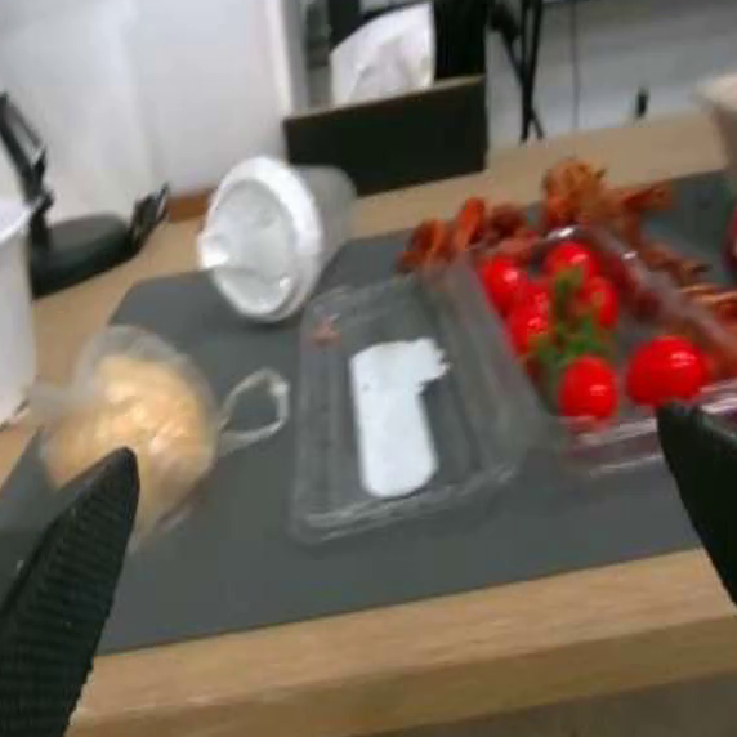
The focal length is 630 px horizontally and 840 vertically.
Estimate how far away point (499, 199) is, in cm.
64.8
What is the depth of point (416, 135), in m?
0.713
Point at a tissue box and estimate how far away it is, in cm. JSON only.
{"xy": [412, 138], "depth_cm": 71.4}
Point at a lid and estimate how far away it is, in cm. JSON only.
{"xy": [258, 248], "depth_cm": 44.6}
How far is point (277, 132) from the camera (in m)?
0.775
